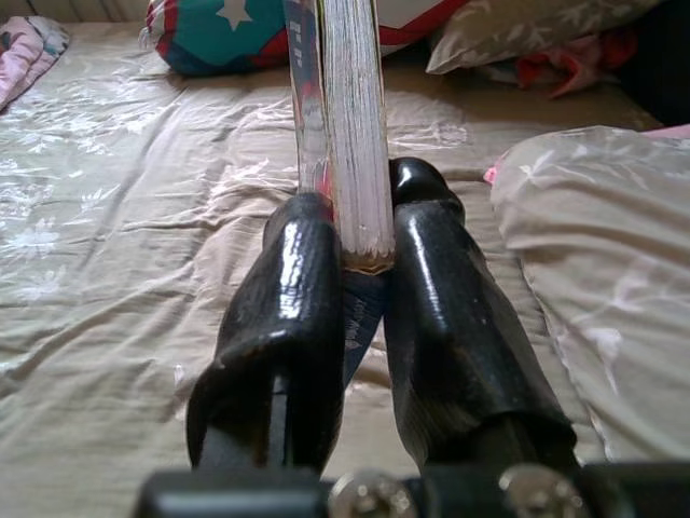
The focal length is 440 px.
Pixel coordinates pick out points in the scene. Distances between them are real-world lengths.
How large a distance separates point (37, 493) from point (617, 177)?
0.64 meters

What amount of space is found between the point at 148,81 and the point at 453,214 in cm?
108.1

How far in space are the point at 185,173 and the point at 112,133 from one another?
0.23 m

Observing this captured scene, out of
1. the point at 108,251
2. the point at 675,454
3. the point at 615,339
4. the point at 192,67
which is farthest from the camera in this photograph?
the point at 192,67

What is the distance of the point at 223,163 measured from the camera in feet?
2.39

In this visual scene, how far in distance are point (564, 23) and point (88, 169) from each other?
0.87 meters

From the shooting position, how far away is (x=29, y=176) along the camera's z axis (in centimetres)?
72.1

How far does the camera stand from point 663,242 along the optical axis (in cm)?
39.0

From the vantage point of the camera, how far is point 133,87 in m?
0.95

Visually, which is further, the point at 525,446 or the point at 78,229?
the point at 78,229

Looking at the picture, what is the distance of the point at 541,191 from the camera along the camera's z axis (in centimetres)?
48.5

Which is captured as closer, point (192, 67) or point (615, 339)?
point (615, 339)

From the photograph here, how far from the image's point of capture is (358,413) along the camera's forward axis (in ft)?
1.32

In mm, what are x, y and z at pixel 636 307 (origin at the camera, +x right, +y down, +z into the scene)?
(250, 43, 357)

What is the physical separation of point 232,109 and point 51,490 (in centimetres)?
69.6

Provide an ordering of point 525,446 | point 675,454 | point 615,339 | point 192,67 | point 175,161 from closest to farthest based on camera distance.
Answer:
point 525,446 → point 675,454 → point 615,339 → point 175,161 → point 192,67

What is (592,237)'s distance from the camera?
41.9 cm

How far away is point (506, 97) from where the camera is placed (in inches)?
33.06

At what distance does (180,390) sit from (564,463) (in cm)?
42.1

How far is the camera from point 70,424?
40.7 cm

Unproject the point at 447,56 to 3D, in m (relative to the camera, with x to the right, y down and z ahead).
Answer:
(0.195, -0.364, 0.775)

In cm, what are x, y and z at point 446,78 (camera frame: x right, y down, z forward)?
(22.3, -37.6, 89.8)

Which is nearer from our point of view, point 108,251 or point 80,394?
point 80,394
